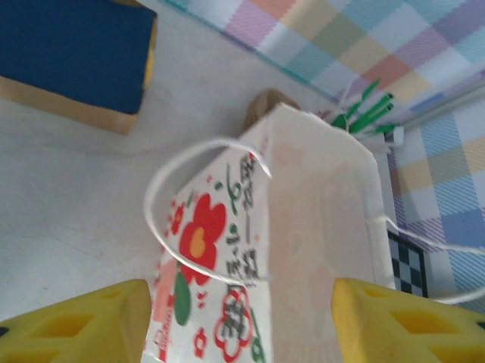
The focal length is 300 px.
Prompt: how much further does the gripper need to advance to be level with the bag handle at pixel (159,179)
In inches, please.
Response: Looks like 13.3 inches.

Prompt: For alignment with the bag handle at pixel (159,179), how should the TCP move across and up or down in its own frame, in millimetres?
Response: Move the gripper 119 millimetres to the left and 121 millimetres down.

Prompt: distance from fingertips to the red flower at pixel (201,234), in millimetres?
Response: The gap is 220 millimetres.

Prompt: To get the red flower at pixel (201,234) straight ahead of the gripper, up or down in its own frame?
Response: The gripper should go down.

